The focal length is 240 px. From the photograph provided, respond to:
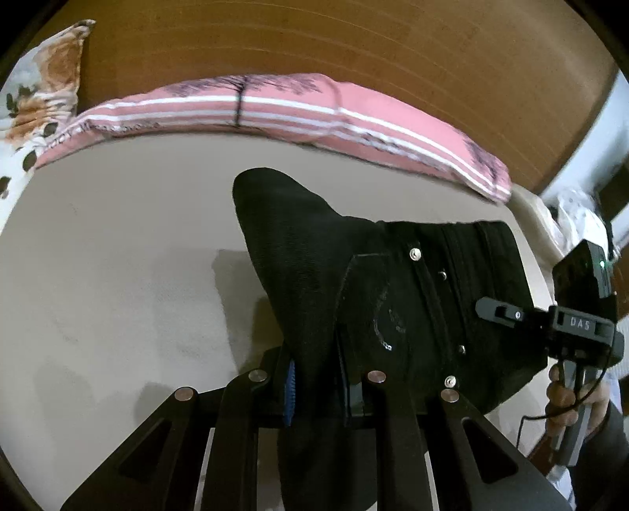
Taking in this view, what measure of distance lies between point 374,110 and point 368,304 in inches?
12.87

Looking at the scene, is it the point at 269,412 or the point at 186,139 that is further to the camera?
the point at 186,139

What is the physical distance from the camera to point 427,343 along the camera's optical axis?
0.476 feet

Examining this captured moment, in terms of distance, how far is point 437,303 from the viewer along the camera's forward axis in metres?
0.16

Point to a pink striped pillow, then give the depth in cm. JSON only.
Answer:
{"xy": [274, 106], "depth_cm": 28.5}

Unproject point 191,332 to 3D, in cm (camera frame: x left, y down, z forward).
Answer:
(10.2, 5.6, 17.6)

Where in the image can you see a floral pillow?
(35,98)

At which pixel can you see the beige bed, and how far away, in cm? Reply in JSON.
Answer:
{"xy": [109, 252], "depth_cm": 18.0}

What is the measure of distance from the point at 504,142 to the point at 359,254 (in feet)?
2.50

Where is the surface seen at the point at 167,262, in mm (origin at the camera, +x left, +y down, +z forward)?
(139, -3, 198)

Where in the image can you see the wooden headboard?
[354,47]

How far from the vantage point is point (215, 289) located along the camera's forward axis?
20.1 cm

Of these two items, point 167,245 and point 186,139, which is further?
point 186,139

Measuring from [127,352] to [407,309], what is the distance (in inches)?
8.73

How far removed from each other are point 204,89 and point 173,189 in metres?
0.17

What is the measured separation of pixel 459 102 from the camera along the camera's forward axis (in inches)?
16.91

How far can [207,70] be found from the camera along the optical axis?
1.128ft

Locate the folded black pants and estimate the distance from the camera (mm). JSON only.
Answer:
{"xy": [377, 299], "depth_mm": 144}

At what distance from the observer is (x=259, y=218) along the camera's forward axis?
0.431ft

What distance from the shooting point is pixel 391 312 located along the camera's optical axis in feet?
0.48

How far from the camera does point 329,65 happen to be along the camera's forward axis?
379 mm

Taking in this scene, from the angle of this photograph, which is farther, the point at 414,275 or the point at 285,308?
the point at 414,275
